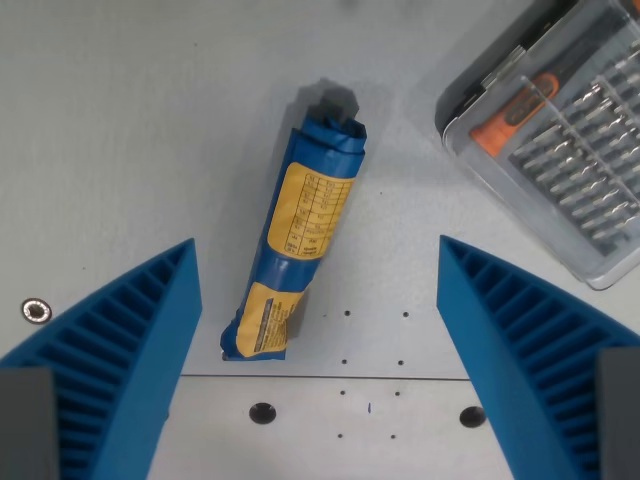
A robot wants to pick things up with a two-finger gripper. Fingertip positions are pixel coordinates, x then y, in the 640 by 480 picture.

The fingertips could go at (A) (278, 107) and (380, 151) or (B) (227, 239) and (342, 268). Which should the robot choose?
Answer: B

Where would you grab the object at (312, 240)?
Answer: [[242, 225], [339, 253]]

